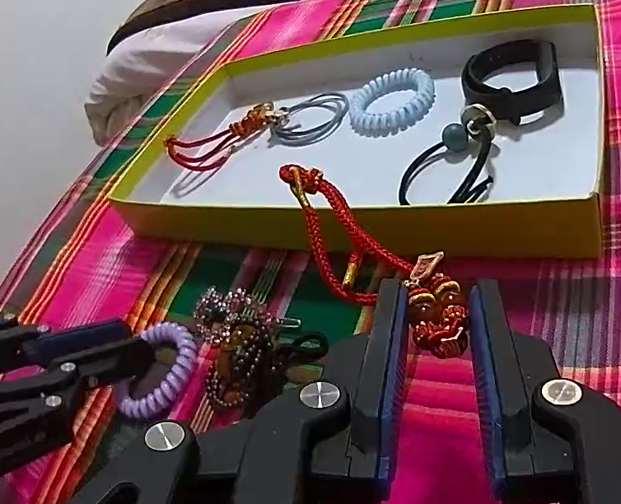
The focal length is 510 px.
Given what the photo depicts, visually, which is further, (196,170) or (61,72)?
(61,72)

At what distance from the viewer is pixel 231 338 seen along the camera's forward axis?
20.3 centimetres

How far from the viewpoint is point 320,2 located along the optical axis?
1.531ft

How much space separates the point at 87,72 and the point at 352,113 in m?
1.526

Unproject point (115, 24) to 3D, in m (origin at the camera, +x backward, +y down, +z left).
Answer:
(-1.557, -0.741, 0.722)

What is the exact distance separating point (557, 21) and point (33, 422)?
0.311 m

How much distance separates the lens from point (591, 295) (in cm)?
15.9

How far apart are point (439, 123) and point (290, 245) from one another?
0.335 feet

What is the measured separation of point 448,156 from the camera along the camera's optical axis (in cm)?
23.6

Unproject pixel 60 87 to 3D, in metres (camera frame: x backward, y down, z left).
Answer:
(-1.427, -0.471, 0.828)

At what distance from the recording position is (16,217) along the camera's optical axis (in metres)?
1.357

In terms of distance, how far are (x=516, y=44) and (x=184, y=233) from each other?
217 millimetres

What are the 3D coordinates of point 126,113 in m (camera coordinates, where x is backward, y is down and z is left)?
(-0.867, -0.235, 0.348)

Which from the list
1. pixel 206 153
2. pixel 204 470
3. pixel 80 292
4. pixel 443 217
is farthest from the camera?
pixel 206 153

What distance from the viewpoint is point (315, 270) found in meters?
0.233

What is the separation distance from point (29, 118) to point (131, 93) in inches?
30.64

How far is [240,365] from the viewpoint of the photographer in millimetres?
190

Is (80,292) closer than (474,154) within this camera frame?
No

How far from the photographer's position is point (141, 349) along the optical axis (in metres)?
0.235

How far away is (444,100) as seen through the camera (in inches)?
10.56

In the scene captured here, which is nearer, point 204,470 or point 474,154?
point 204,470

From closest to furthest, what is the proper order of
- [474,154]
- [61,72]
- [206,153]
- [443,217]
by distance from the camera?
[443,217] → [474,154] → [206,153] → [61,72]

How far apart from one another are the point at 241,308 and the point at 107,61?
2.665 ft
